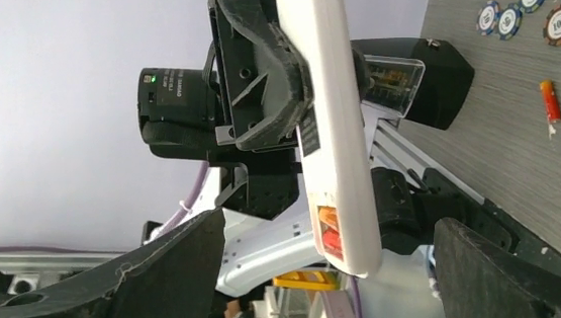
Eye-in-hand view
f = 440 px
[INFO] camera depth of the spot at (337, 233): 161 millimetres.
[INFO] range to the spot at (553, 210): 380 millimetres.
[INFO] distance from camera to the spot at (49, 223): 775 millimetres.
